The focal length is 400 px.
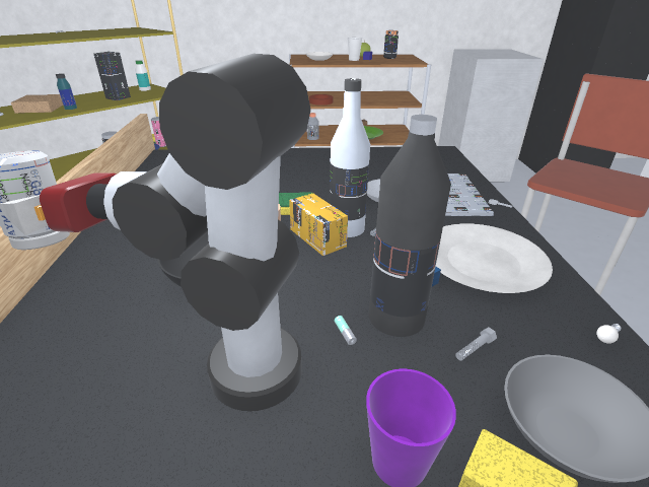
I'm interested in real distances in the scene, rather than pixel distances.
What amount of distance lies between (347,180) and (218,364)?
0.42 meters

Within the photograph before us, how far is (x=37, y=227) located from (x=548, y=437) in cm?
63.1

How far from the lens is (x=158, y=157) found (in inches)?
47.80

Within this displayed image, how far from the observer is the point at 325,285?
0.70 meters

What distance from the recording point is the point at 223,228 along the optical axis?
1.249 feet

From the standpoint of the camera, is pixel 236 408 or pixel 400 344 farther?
pixel 400 344

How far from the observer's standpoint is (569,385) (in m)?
0.51

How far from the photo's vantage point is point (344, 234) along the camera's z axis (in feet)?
2.58

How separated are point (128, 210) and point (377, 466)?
0.37 meters

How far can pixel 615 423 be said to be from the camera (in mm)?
467

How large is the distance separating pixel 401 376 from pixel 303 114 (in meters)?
0.28

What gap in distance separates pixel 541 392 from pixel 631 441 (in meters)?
0.10

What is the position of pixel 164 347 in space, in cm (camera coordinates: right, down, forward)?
(-23.0, 15.0, 58.0)

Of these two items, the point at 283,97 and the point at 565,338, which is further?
the point at 565,338

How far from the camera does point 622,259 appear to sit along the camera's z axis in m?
2.07

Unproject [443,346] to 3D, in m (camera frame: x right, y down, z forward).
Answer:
(0.173, 0.149, 0.585)

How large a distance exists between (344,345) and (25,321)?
49.3 centimetres

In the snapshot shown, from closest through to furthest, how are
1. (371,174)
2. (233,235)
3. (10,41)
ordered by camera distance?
1. (233,235)
2. (371,174)
3. (10,41)

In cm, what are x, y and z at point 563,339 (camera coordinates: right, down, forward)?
(35.5, 14.2, 59.8)

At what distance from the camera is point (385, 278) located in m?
0.56

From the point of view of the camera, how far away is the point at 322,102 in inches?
72.70

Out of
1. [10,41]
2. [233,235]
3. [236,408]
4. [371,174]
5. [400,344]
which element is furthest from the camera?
[10,41]

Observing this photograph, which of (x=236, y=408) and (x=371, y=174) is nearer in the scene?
(x=236, y=408)
